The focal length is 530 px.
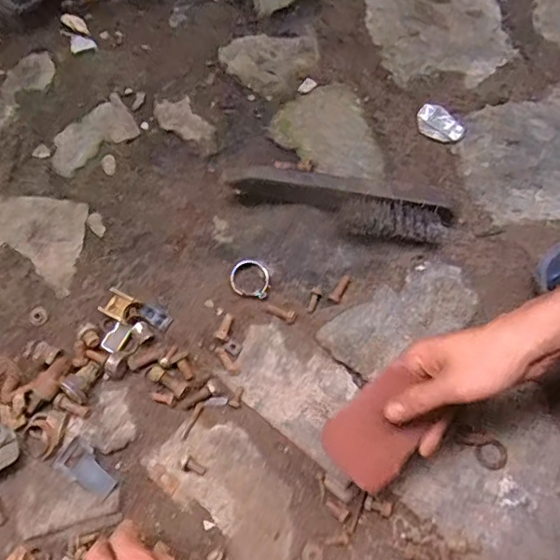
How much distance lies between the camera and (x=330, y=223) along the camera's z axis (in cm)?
55.7

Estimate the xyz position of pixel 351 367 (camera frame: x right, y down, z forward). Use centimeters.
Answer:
(7.0, 8.6, 52.4)

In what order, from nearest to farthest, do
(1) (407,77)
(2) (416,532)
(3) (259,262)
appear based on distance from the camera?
(2) (416,532) → (3) (259,262) → (1) (407,77)

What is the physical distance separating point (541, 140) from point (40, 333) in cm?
57.4

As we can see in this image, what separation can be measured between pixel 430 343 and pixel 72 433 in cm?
34.8

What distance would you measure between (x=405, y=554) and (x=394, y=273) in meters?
0.27

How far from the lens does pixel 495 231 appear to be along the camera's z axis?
22.16 inches

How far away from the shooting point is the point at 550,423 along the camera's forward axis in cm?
50.9

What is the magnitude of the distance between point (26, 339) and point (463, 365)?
1.403 feet

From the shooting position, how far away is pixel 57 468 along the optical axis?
50.6 cm

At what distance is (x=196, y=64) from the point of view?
2.063 ft

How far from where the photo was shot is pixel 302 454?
50.8 centimetres

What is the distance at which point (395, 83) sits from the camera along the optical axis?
612 millimetres

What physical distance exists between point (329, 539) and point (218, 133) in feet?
1.43

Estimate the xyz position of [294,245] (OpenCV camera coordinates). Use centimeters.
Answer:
(1.5, -3.6, 55.9)

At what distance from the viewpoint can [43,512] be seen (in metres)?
0.50

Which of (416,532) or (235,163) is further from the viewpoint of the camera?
(235,163)

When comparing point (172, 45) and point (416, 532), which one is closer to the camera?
point (416, 532)

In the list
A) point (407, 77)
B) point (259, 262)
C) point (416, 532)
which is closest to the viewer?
point (416, 532)

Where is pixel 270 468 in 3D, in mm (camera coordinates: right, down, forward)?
(-9, 178, 503)

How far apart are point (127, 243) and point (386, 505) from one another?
369 mm

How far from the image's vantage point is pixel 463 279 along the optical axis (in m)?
0.55

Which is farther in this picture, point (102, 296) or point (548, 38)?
point (548, 38)
